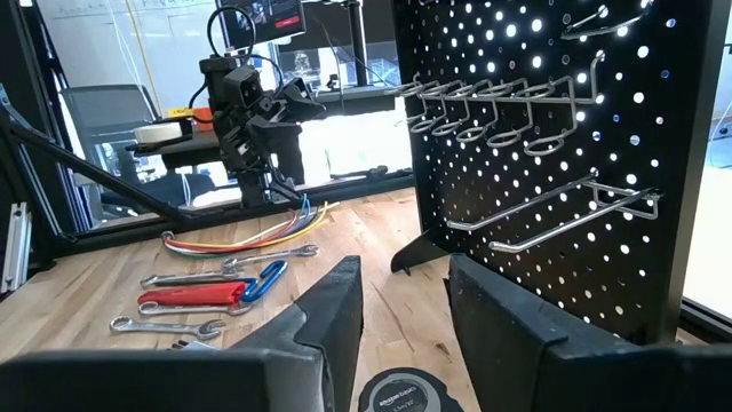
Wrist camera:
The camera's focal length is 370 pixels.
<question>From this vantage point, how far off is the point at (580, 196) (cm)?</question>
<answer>roughly 26.8 centimeters</answer>
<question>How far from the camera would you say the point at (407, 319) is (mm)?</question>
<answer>roughly 380 millimeters</answer>
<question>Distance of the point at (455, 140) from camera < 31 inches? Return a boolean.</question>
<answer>true</answer>
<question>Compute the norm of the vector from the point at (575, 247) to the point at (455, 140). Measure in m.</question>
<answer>roughly 0.162 meters</answer>
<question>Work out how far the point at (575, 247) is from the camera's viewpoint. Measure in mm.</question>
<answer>roughly 285 millimeters</answer>
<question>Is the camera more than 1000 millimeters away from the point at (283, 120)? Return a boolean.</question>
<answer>false</answer>
